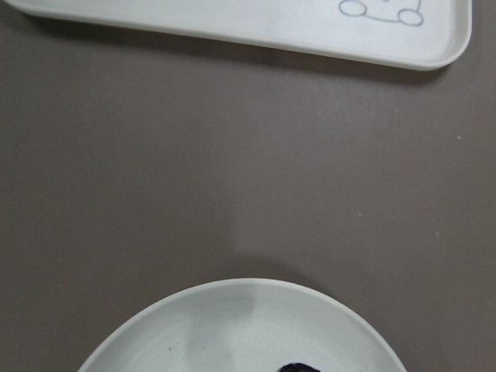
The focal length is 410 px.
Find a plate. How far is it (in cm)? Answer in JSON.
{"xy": [194, 360], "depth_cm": 23.3}
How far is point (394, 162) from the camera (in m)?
0.271
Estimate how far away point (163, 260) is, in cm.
24.4
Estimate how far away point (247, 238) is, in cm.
25.2
